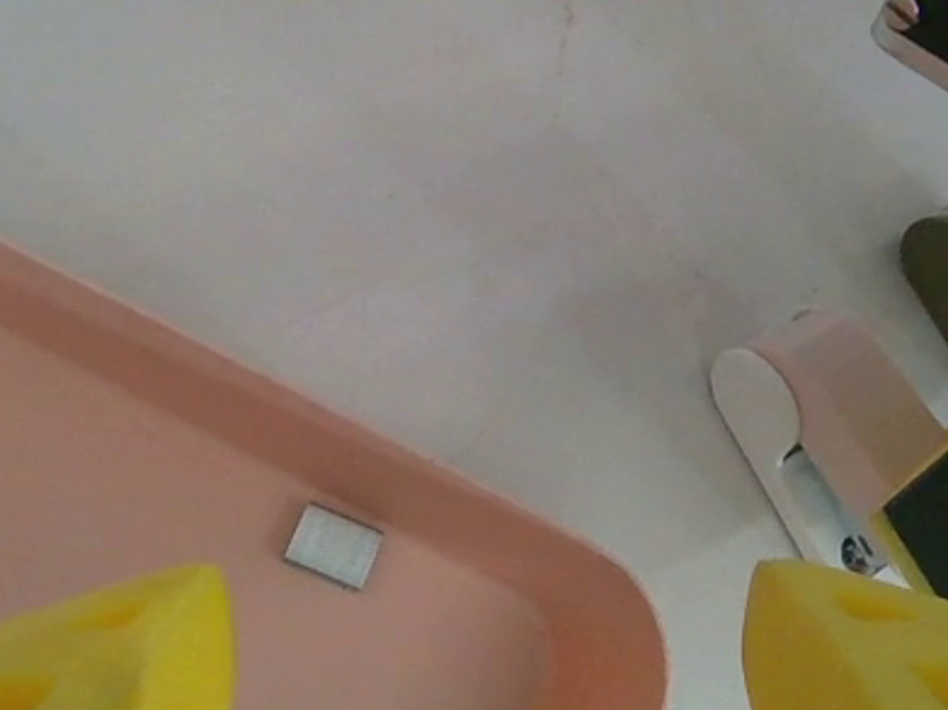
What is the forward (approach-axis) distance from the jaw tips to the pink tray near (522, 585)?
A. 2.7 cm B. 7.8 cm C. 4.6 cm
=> B
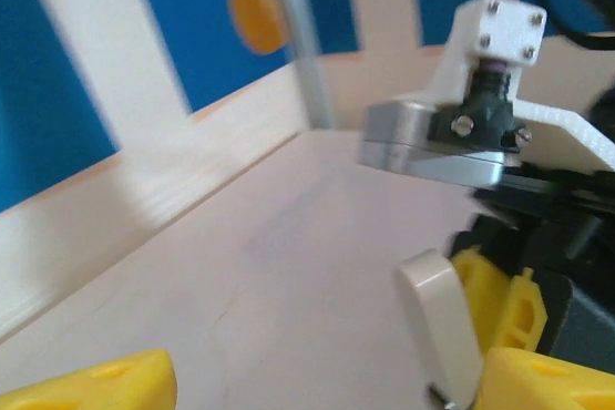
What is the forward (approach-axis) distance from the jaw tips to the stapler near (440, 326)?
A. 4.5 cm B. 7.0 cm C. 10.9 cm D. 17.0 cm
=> A
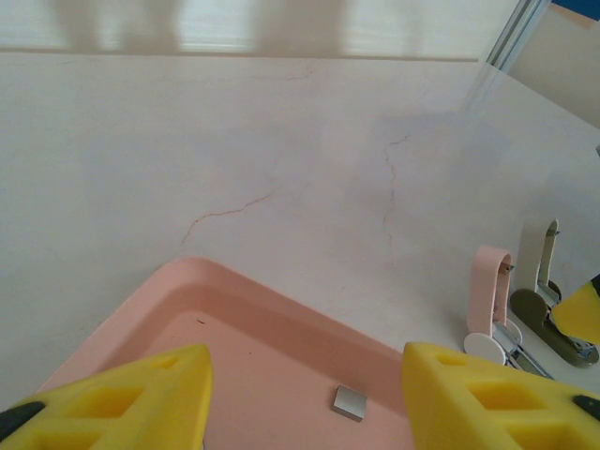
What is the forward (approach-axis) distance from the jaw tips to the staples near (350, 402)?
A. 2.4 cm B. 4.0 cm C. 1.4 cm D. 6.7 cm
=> D
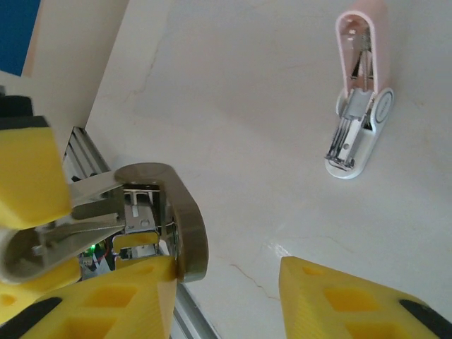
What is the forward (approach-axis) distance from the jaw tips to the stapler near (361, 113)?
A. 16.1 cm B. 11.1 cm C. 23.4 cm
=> B
